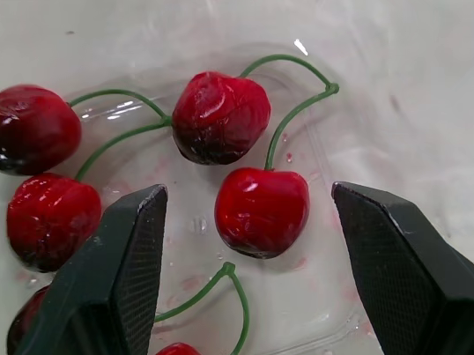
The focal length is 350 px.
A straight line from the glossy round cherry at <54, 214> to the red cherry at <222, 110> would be 6.2 centimeters long.
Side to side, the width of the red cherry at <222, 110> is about 3.1 centimeters.
